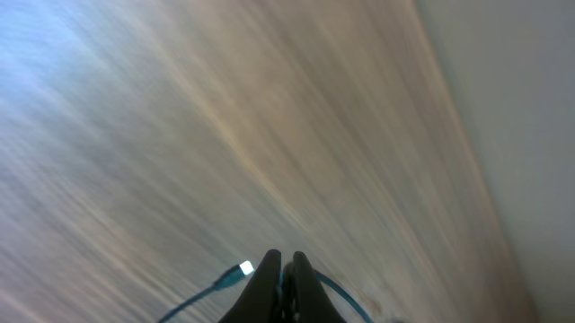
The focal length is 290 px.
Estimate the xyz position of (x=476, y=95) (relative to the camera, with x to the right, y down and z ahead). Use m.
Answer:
(0.333, -0.118, 0.510)

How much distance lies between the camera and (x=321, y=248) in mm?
381

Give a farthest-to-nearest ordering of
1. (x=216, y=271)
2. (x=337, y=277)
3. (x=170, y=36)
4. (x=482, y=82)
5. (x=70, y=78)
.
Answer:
(x=482, y=82), (x=337, y=277), (x=216, y=271), (x=170, y=36), (x=70, y=78)

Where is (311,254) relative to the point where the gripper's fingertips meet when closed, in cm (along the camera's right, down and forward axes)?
(3.1, 8.4, 27.7)

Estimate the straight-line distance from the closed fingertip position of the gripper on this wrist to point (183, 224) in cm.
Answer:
21.5

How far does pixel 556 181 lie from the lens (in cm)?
52.8

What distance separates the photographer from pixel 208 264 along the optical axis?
29.9cm

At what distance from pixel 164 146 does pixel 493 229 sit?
0.728 metres

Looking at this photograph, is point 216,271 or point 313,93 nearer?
point 216,271

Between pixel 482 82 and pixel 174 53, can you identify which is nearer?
pixel 174 53

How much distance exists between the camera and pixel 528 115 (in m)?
0.477

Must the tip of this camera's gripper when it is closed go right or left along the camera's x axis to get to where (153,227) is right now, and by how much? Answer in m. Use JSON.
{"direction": "left", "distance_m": 0.123}

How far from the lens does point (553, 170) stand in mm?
516

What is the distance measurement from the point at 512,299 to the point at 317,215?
0.727m

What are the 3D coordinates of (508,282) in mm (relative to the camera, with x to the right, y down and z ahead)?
(556, 303, 728)

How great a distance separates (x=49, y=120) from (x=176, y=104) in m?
0.096

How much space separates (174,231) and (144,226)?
2.8 cm

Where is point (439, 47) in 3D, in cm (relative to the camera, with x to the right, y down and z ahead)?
(25.7, -19.6, 49.0)

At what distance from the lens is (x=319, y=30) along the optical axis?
36.0 cm

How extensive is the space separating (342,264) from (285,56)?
0.284 meters

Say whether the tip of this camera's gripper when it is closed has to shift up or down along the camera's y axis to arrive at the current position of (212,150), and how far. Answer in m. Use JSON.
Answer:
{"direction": "up", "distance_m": 0.046}

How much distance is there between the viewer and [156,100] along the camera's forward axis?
0.864 ft

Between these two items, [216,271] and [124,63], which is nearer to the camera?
[124,63]

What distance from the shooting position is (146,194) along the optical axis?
0.864 ft

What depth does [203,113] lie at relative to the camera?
28.7 cm

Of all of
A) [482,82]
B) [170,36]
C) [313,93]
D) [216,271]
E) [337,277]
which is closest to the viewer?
[170,36]

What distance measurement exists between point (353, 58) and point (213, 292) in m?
0.335
